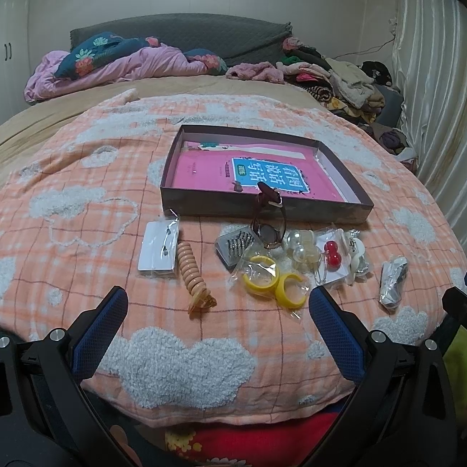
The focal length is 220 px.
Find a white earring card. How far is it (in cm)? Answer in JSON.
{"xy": [160, 250], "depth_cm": 22.8}
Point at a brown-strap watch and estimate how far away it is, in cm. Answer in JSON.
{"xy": [267, 223], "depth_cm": 28.5}
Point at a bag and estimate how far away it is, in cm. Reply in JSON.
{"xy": [271, 280], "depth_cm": 20.9}
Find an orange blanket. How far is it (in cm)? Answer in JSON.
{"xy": [73, 216], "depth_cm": 25.4}
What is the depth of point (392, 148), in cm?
115.4
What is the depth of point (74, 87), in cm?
102.0
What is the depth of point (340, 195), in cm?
34.6
